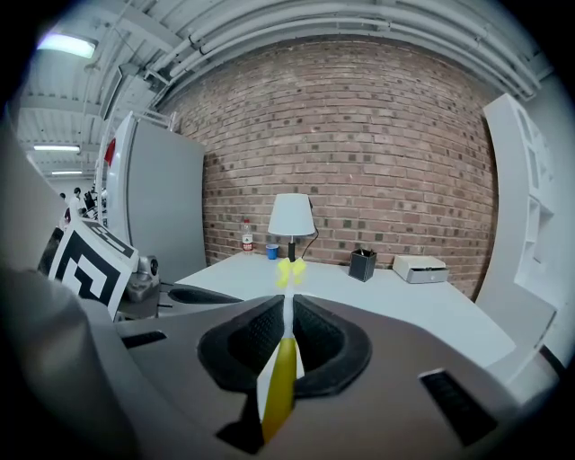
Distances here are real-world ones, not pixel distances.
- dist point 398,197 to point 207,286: 97.8 cm.
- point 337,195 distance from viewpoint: 67.9 cm.
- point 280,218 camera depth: 54.7 cm.
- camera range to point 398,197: 58.8 cm.
